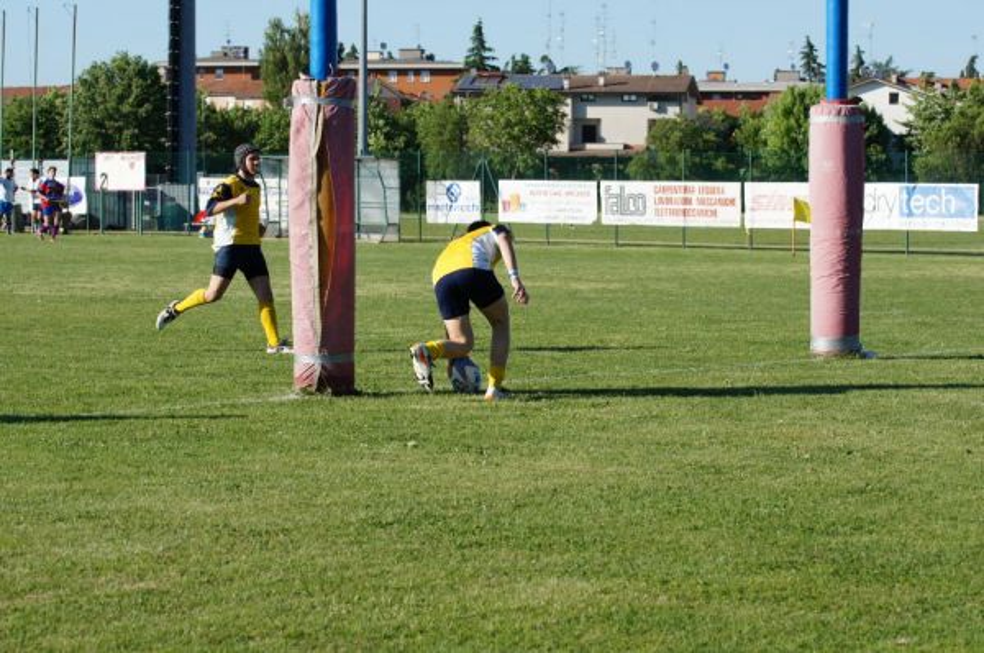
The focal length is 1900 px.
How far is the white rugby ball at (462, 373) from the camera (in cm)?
1446.1
